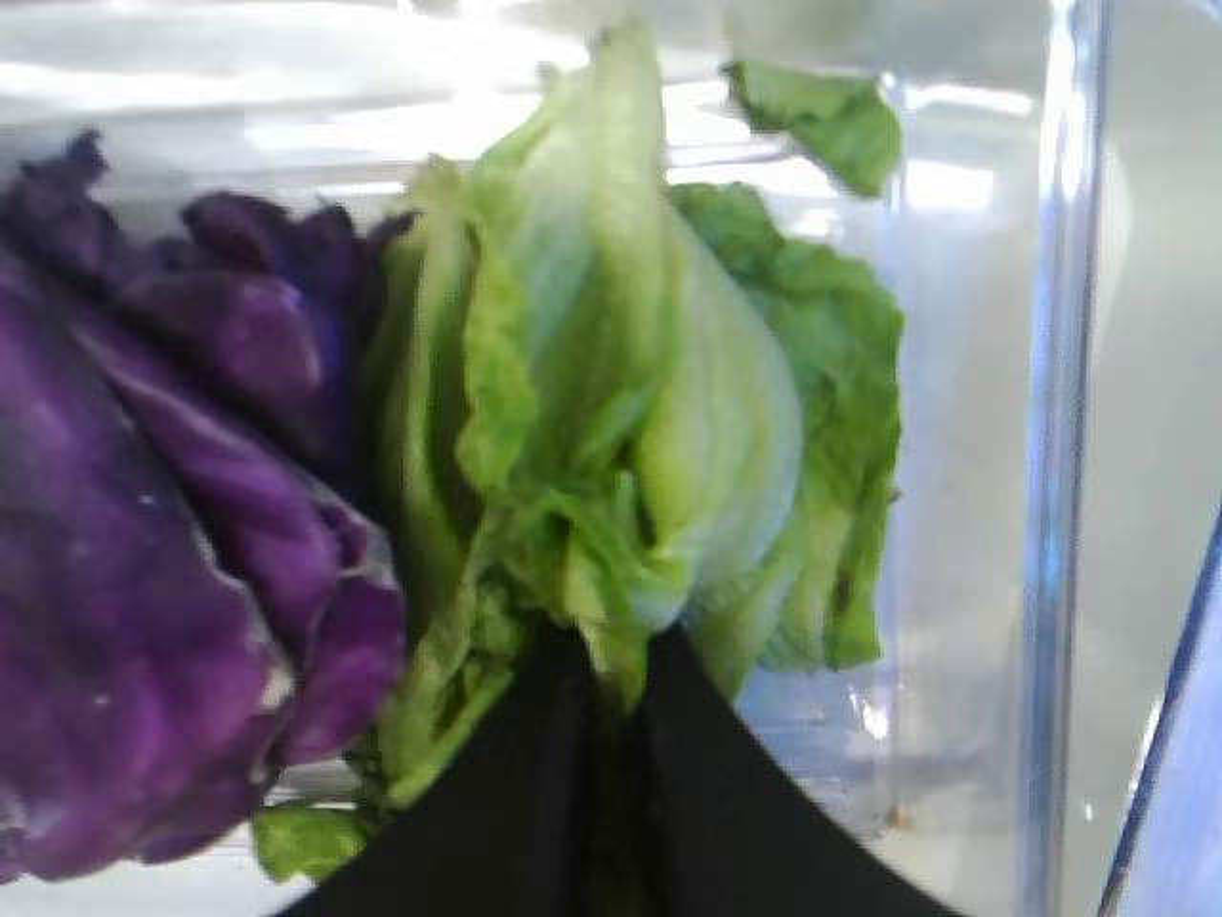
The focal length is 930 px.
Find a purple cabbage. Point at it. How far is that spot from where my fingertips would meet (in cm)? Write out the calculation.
Where the fingertips would meet: at (614, 687), depth ≈ 11.9 cm
Purple cabbage: at (153, 574), depth ≈ 10.6 cm
Ahead = object depth - fingertip depth = 10.6 - 11.9 = -1.3 cm
Right of the fingertips ≈ -5.2 cm
Down from the fingertips ≈ -1.7 cm
Straight-line distance = √(ahead² + right² + down²) = √((-1.3)² + (-5.2)² + (-1.7)²) = 5.6 cm
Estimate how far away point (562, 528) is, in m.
0.10
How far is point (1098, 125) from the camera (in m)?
0.12
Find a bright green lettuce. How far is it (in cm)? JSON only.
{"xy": [611, 421], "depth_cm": 10.3}
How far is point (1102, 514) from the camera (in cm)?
13.7
